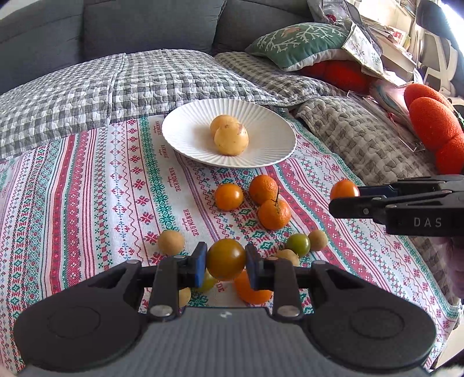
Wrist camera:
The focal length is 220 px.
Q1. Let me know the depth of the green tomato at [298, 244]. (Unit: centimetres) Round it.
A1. 22

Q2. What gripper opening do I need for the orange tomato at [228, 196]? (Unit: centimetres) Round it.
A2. 4

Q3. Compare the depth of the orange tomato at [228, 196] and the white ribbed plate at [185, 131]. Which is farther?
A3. white ribbed plate

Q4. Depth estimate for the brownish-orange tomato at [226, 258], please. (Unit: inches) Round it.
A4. 5

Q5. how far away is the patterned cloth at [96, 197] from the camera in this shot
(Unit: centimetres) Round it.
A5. 25

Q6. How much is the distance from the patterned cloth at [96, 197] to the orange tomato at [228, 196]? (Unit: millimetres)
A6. 175

